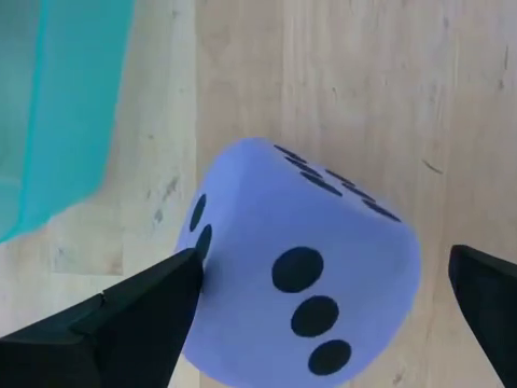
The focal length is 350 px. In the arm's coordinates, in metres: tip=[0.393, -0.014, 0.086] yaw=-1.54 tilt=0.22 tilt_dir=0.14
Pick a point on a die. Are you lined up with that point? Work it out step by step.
Die: at (307, 248)
Where the gripper would land: (324, 257)
Error right in the picture ≈ -0.006 m
Error up in the picture ≈ 0.003 m
Picture right, in the arm's axes = (cos(yaw), sin(yaw)) = (cos(-1.54), sin(-1.54)) = (0.031, -1.000)
Picture up, in the arm's axes = (-sin(yaw), cos(yaw)) = (1.000, 0.031)
Move = error right × picture right + error up × picture up = -0.006 × (0.031, -1.000) + 0.003 × (1.000, 0.031) = (0.003, 0.006) m
New position = tip + move = (0.393, -0.014) + (0.003, 0.006) = (0.396, -0.008) m
Length of the move = √(0.003² + 0.006²) = 0.007 m
Lined up (within 0.02 m)? 0.007 < 0.02, so yes
